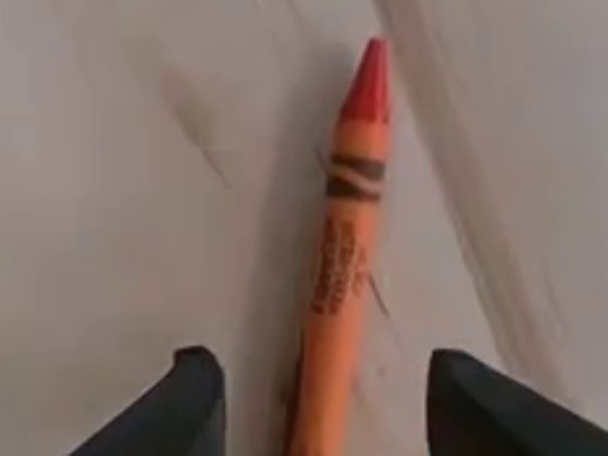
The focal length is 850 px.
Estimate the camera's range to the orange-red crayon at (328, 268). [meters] 0.126 m
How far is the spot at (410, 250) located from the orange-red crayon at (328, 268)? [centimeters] 1.5 cm
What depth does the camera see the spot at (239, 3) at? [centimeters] 12.7 cm
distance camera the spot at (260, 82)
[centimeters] 12.9 cm
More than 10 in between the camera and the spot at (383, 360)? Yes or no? No
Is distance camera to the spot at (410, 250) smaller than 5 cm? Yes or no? No
